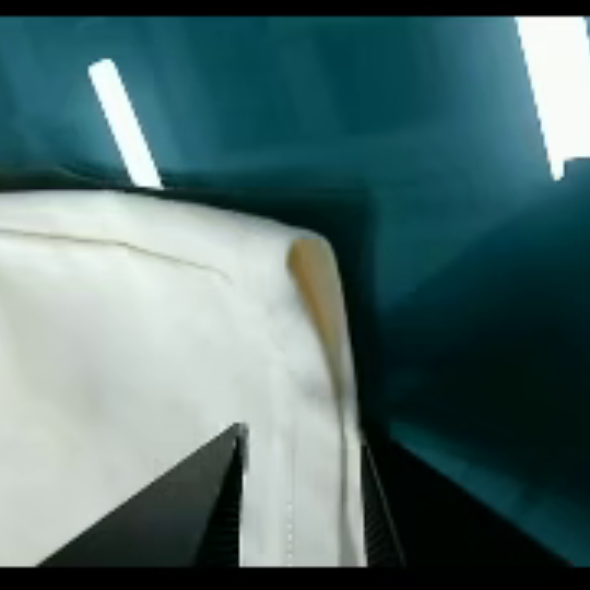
The image puts the point at column 260, row 158 at a depth of 15 cm.
The image puts the point at column 447, row 270 at a depth of 14 cm.
The range from the camera to the point at column 404, row 50 is 13 cm.
Between the point at column 260, row 158 and the point at column 447, row 270, the distance is 4 cm.
